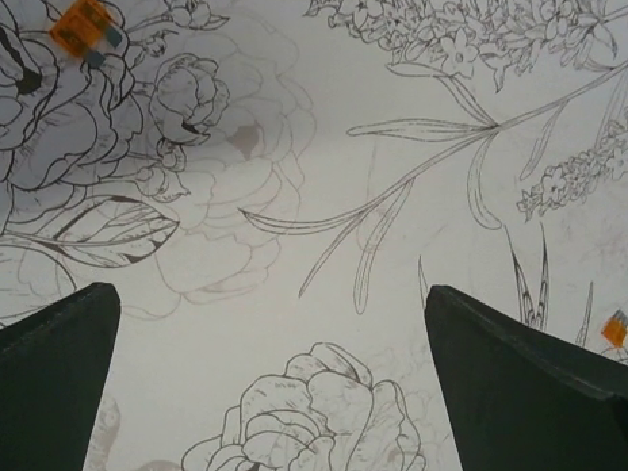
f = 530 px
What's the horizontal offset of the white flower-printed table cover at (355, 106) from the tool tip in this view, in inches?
1.5 inches right to line up with the white flower-printed table cover at (355, 106).

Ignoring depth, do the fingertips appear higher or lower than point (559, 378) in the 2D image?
The fingertips are higher in the 2D image.

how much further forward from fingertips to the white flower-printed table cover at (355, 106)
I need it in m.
About 0.099 metres.

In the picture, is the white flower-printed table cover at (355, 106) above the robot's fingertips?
Yes.

